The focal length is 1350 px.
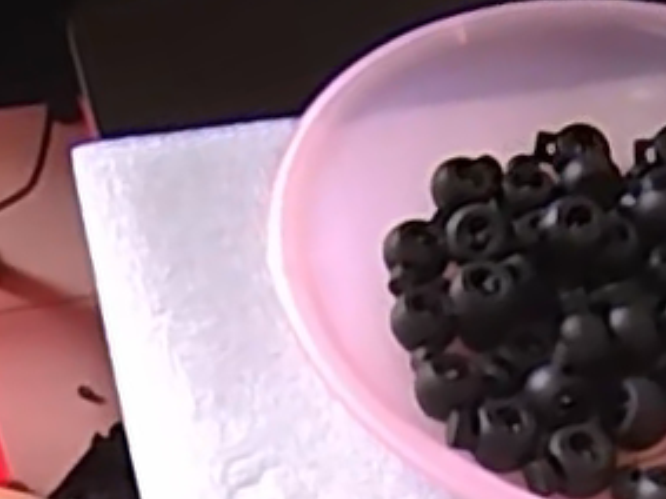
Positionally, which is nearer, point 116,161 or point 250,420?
point 250,420

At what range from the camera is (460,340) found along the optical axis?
350mm

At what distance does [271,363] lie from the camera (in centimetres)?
35.0

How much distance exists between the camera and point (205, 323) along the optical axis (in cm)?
36.0

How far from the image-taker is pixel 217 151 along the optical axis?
406 millimetres

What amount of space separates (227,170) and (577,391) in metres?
0.129

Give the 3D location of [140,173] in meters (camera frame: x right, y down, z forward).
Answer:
(-0.056, -0.022, 0.398)

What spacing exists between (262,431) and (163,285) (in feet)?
0.181

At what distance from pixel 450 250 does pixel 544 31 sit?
0.270 feet

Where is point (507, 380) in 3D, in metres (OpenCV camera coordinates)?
(0.044, 0.033, 0.338)

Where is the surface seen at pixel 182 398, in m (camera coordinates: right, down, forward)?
(-0.038, 0.038, 0.342)

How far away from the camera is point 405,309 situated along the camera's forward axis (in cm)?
35.2

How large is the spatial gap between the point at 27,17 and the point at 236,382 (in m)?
0.485

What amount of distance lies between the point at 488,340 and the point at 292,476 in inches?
2.50

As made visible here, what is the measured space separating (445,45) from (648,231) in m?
0.080

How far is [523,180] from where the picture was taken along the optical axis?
1.285ft

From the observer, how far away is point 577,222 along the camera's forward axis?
359 mm

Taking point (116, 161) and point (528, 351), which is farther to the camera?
point (116, 161)

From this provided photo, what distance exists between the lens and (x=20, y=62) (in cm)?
83.0

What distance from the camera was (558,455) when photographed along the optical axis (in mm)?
321
